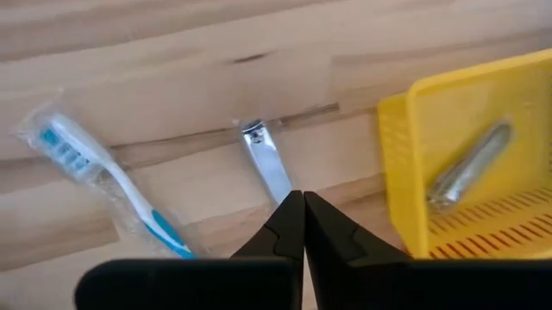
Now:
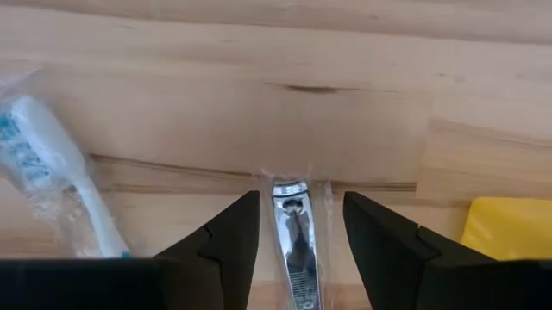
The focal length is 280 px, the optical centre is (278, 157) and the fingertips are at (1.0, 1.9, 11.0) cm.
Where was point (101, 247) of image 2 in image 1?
[136, 209]
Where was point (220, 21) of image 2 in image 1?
[174, 31]
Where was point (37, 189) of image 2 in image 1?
[82, 176]
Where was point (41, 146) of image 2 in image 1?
[79, 143]
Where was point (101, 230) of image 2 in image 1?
[133, 197]
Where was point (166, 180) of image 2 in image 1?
[167, 150]
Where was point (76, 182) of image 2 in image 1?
[107, 165]
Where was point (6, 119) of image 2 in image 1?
[50, 131]
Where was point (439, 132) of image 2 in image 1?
[341, 64]
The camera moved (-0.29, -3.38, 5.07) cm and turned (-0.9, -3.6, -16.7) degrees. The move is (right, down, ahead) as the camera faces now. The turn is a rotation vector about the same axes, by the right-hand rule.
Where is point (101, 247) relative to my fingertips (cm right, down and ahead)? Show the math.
In image 1: (136, 209)
Lens distortion: small
With the camera's turn undone = (136, 209) rotated by (0.9, 3.6, 16.7) degrees = (150, 164)
Parallax in y = 164 − 247 = -83 px
Pixels from centre = 164 − 157 = 7 px
Depth = (focal length × move down − pixels from centre × move ahead) ÷ parallax = (280 × (-3.38) − 7 × 5.07) ÷ (-83) = (-946.4 − 35.49) ÷ (-83) = -981.89 ÷ (-83) = 11.8 cm
Right of the camera = (x − centre x) × depth ÷ focal length = (101 − 278) × 11.8 ÷ 280 = -7.5 cm
Down from the camera = (y − centre y) × depth ÷ focal length = (247 − 157) × 11.8 ÷ 280 = 3.8 cm
From the fingertips = (right, down, depth) − fingertips = (-7.5, 3.8, 11.8) − (1.0, 1.9, 11.0) = (-8.5, 1.9, 0.8) cm
Between the fingers? no
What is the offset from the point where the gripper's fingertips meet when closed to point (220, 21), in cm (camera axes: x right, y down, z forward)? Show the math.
In image 1: (174, 31)
Lens distortion: small, but the point shifts too little to triangulate reliably
Depth by eye ≈ 9.9 cm
Right of the camera = (x − centre x) × depth ÷ focal length = (220 − 278) × 9.9 ÷ 280 = -2.1 cm
Down from the camera = (y − centre y) × depth ÷ focal length = (21 − 157) × 9.9 ÷ 280 = -4.8 cm
From the fingertips = (right, down, depth) − fingertips = (-2.1, -4.8, 9.9) − (1.0, 1.9, 11.0) = (-3.1, -6.7, -1.1) cm
Between the fingers? no
